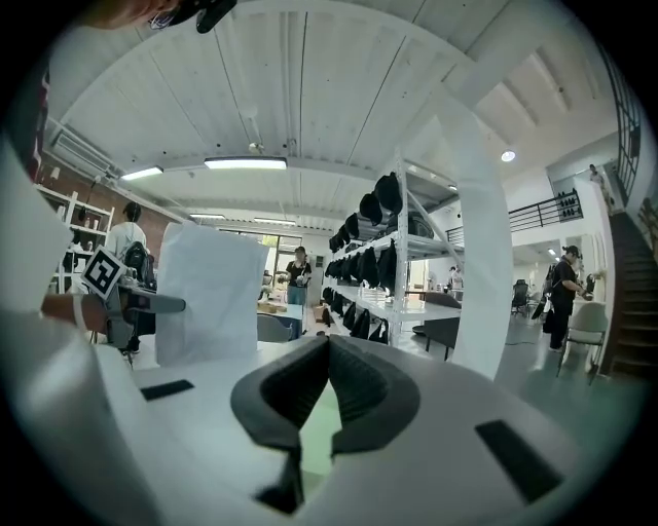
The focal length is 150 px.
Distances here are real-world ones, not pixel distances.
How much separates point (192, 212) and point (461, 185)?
6037mm

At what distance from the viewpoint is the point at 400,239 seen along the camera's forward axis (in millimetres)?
716

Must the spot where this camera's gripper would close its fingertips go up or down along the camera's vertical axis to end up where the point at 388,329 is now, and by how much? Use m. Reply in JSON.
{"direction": "down", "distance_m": 0.283}

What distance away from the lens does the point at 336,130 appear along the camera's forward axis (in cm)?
151.7

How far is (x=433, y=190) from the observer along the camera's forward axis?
3.050 feet

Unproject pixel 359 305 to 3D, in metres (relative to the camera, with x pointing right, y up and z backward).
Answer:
(0.234, -0.346, -1.173)

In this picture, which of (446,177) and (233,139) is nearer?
(446,177)

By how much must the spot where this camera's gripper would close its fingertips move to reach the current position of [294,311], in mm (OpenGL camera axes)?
(-445, -603, -1831)

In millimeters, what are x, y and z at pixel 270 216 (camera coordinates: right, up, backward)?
(-1631, 1265, -4093)

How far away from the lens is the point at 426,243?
827mm

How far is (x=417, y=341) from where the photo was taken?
2.134 metres

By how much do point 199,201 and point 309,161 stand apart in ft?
11.598

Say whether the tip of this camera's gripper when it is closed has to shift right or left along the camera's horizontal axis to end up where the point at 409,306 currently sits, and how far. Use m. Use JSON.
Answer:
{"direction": "right", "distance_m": 0.514}

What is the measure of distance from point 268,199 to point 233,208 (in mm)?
1015

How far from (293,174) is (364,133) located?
1.411 metres

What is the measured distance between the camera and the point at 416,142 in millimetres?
1250

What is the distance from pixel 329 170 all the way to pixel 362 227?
117.3 cm

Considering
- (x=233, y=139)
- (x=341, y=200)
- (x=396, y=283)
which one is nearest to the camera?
(x=396, y=283)

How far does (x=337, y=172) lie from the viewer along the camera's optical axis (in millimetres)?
2084

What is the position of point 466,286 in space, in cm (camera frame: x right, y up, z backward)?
(78.1, -14.1, -71.1)

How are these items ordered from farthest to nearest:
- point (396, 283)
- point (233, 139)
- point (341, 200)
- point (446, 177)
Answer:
point (341, 200) → point (233, 139) → point (446, 177) → point (396, 283)

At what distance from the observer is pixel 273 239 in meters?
4.506

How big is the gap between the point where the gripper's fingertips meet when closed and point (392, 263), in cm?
71.9

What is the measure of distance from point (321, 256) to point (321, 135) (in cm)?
350.9

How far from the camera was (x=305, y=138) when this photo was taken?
1.657 m

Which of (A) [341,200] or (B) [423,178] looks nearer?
(B) [423,178]

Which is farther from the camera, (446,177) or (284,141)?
(284,141)
